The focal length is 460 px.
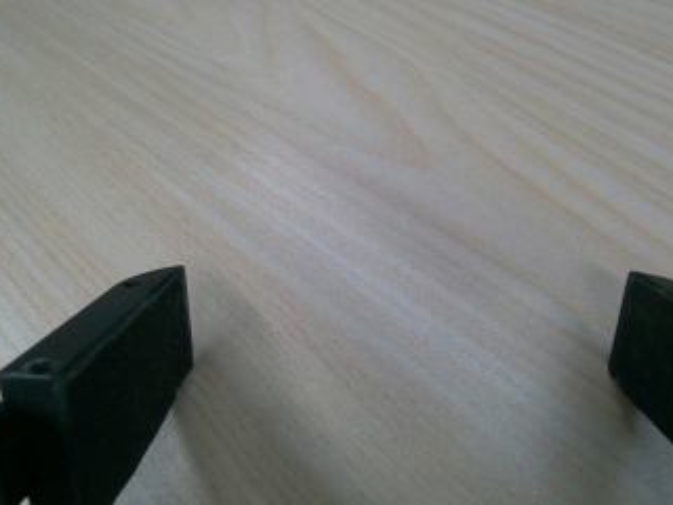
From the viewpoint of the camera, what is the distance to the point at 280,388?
9.7 cm

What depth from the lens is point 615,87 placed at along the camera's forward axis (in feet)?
0.440

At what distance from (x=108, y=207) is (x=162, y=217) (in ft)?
0.050

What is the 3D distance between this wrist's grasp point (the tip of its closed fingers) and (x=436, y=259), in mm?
12

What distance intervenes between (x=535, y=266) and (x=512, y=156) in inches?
1.30

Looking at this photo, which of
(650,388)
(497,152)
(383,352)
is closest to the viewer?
(650,388)

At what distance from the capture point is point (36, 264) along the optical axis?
0.113m

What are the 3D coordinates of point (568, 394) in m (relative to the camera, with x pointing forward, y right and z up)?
(0.094, 0.049, -0.030)

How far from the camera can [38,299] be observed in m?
0.108

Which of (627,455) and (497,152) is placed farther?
(497,152)

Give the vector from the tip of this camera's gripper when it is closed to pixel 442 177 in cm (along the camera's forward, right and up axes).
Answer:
(0.9, 1.5, 2.6)

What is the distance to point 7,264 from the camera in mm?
113

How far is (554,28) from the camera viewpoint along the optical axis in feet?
0.481

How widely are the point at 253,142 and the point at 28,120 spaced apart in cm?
6.6

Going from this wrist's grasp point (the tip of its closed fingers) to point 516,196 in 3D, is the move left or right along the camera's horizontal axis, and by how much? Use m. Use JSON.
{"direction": "right", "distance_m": 0.034}

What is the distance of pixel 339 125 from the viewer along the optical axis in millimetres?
130

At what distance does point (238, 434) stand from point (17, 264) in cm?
6.9

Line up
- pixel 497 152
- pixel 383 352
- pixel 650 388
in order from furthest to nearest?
1. pixel 497 152
2. pixel 383 352
3. pixel 650 388

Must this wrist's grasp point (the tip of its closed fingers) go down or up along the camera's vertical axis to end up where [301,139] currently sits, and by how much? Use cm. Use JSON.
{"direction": "up", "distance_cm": 3.8}

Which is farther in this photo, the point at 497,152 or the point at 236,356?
the point at 497,152

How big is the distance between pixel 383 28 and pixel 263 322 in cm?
10.5

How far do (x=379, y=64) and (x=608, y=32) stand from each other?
0.077m

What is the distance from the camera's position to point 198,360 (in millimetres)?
100

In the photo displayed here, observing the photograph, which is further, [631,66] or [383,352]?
[631,66]

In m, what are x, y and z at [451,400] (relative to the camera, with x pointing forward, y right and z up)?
(0.094, 0.024, -0.031)

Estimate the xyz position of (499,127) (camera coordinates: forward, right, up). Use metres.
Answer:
(0.128, 0.046, 0.036)

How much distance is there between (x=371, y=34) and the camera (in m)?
0.147
